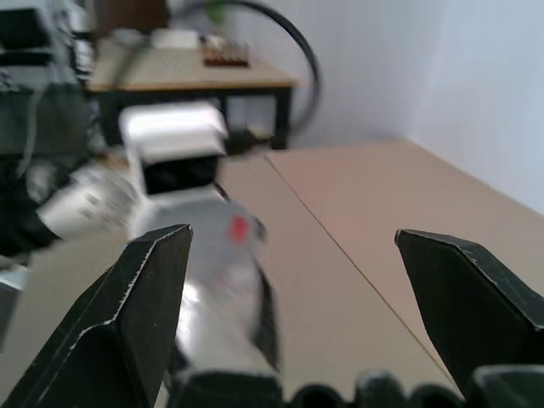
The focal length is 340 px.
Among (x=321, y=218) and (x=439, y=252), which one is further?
(x=321, y=218)

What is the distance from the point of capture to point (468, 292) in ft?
0.231

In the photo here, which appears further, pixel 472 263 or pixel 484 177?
pixel 484 177

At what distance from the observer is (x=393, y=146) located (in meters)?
0.820

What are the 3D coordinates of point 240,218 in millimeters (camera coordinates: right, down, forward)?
(-15, 8, 181)

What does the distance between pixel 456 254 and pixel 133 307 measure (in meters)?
0.068

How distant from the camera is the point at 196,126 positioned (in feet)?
0.486

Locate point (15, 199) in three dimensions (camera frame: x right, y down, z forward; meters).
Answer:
(-0.197, -0.003, 0.259)

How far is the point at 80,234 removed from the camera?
27.3cm

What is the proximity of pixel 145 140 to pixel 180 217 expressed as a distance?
44mm

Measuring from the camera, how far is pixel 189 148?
151 mm

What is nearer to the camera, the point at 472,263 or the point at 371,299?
the point at 472,263

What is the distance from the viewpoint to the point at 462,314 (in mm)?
72

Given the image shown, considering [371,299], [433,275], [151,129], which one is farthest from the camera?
[371,299]

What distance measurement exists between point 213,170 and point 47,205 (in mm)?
171

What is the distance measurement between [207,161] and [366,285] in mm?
323

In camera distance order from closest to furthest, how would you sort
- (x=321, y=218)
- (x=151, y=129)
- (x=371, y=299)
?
(x=151, y=129) < (x=371, y=299) < (x=321, y=218)

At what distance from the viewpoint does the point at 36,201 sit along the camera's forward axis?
259 millimetres

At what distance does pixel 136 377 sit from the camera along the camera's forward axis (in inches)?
2.48

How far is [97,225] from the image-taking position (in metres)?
0.271

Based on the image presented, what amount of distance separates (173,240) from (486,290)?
0.234ft

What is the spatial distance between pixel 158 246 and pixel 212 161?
9.1 cm

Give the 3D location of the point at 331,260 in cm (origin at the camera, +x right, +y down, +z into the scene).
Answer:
(8.5, 7.7, 45.6)
